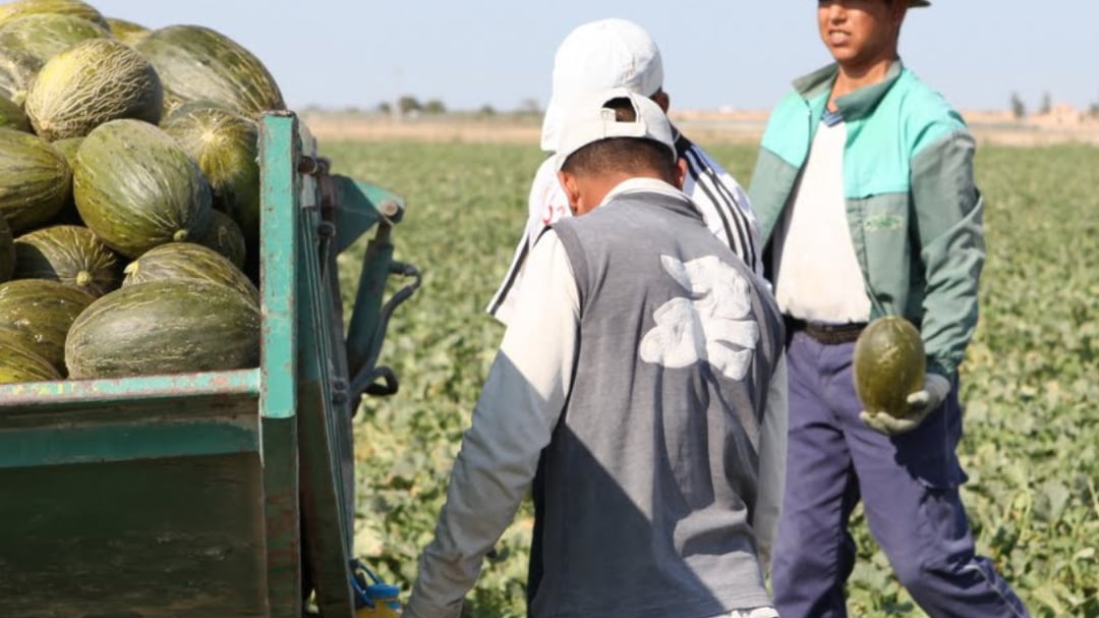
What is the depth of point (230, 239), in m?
3.77
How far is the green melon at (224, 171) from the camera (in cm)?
388.1
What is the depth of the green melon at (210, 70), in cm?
439.8
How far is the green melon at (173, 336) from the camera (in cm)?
321.5
